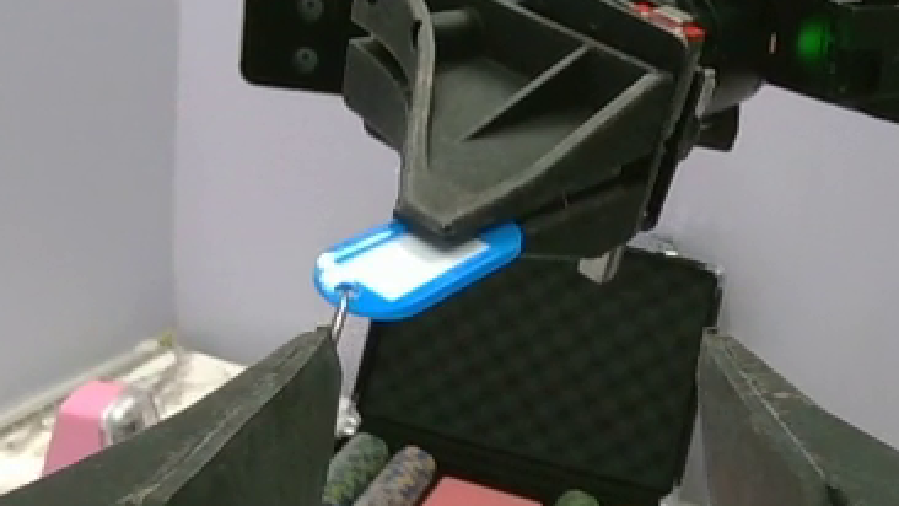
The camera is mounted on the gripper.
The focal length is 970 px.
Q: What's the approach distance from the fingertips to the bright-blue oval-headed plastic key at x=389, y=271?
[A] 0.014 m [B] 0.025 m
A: B
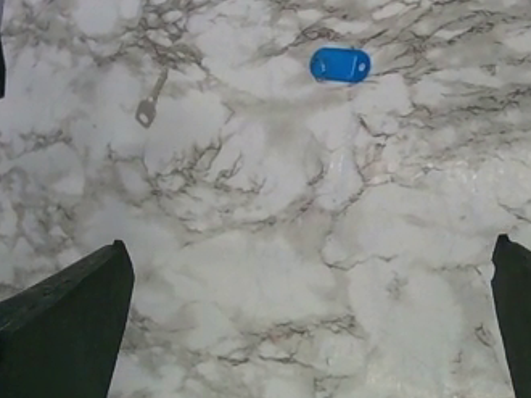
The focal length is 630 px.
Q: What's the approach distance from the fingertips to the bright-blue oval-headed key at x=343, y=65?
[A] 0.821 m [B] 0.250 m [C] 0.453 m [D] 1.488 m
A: B
